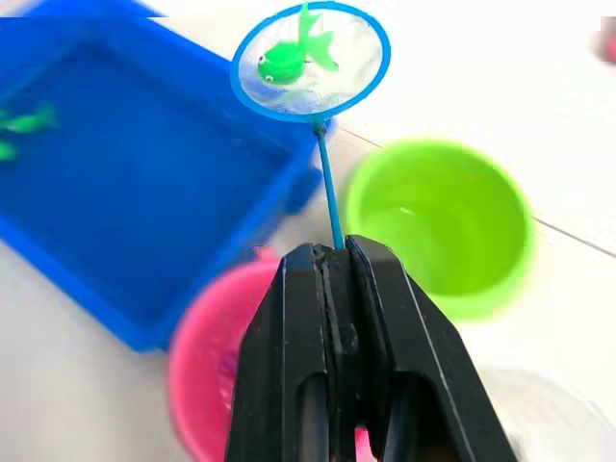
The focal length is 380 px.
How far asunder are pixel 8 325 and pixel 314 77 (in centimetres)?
28.5

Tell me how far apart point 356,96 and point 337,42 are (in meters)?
0.036

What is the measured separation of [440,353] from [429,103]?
362mm

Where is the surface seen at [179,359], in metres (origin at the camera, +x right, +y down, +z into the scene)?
(-0.066, 0.068, 0.193)

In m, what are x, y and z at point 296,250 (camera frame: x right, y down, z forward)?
(-0.002, 0.005, 0.080)

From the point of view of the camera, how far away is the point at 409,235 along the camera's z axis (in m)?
0.288

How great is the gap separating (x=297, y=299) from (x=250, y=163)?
0.267 m

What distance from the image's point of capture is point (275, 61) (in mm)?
187

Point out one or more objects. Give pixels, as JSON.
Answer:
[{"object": "net", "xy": [310, 60]}]

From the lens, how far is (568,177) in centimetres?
33.8

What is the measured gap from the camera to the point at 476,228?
263 millimetres

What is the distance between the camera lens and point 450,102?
37.7 centimetres

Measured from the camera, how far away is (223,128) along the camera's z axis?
1.091ft

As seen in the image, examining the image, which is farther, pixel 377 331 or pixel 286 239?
pixel 286 239

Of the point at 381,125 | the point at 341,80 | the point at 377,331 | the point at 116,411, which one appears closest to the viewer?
the point at 377,331

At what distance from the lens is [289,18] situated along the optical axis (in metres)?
0.185

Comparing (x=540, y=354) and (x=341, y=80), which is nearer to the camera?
(x=341, y=80)

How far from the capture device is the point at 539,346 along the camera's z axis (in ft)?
0.886
